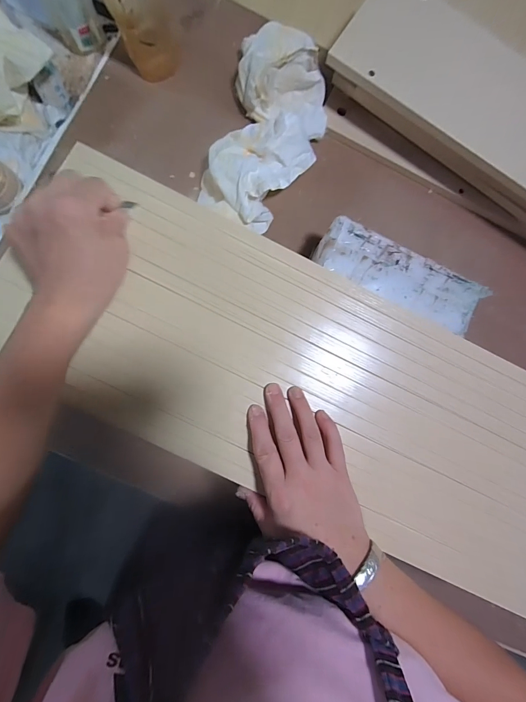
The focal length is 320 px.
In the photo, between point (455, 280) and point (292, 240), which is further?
point (292, 240)

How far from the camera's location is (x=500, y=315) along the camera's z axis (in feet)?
1.677

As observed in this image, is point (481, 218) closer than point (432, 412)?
No

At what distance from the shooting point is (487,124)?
0.438 metres

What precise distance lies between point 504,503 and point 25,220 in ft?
1.662

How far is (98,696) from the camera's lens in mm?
183

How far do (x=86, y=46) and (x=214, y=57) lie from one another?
205 mm

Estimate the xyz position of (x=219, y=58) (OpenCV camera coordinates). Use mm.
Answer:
(-64, -463, 504)

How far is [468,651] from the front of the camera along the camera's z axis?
27.9 cm

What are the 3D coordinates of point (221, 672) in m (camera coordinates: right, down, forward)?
(-0.023, 0.189, 0.196)

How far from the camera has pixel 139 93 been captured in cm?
50.2

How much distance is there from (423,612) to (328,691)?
13.3cm

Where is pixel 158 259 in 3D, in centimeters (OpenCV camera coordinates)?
(-9.8, -9.0, 31.6)

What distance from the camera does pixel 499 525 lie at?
32.1 centimetres

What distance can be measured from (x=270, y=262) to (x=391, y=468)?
24.5cm

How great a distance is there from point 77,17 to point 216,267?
48.2cm

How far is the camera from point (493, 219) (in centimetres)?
50.0

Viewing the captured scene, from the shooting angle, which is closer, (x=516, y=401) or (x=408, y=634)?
(x=408, y=634)

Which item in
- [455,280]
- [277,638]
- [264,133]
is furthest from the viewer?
[264,133]

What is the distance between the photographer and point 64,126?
1.635 feet

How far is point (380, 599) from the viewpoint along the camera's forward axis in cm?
26.7

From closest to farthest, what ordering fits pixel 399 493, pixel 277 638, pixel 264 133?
pixel 277 638 → pixel 399 493 → pixel 264 133

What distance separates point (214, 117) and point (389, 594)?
0.647 meters
